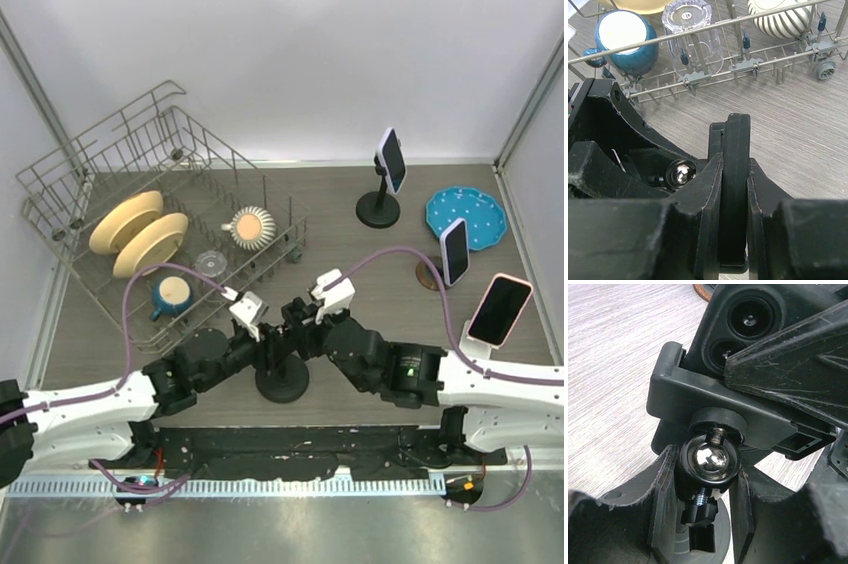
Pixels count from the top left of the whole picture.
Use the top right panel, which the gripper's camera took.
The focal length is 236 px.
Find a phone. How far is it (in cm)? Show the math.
Location: (736, 149)
Endpoints: (731, 266), (736, 113)
Size in the image = √((736 - 731)² + (266 - 113)²) = 153 px
Real size ≈ 6.8 cm
Depth = focal length · real size / size in the image = 236 · 6.8 / 153 = 10.5 cm
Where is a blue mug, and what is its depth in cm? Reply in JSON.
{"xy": [622, 40], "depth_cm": 31.3}
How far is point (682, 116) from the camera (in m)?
0.391
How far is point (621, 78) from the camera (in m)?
0.412
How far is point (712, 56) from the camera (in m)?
0.349
